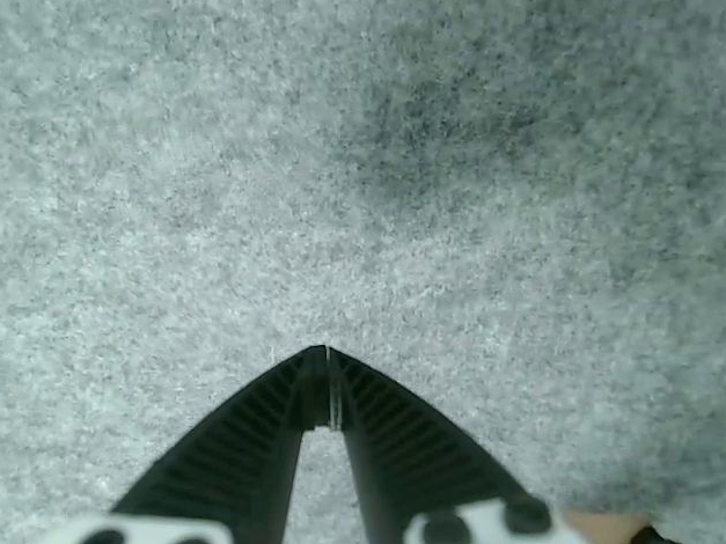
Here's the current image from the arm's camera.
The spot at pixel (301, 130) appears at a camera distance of 0.160m.
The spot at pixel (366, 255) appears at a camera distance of 0.175m.
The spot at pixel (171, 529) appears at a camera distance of 0.074m.
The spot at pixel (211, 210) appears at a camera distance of 0.169m.
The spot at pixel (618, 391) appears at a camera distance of 0.193m.
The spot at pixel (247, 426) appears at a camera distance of 0.101m.
